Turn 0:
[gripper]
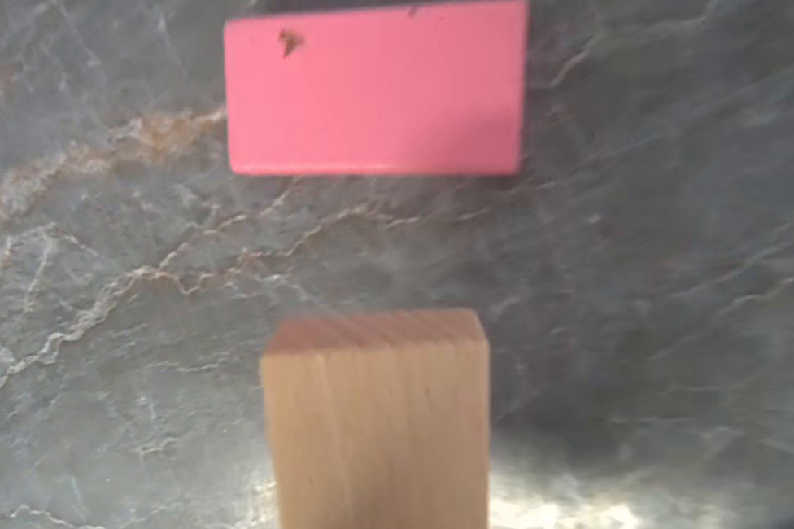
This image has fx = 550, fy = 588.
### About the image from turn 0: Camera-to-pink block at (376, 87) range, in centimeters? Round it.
about 11 centimeters

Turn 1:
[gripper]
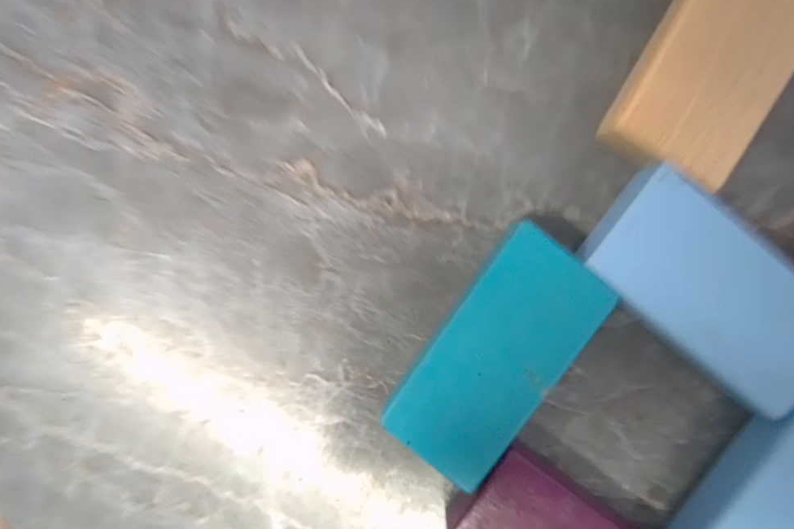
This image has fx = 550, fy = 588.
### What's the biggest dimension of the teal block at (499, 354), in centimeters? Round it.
about 6 centimeters

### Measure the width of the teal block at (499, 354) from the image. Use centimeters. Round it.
about 3 centimeters

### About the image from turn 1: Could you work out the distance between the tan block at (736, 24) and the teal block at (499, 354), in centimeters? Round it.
about 9 centimeters

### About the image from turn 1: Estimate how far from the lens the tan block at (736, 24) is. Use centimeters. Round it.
about 12 centimeters

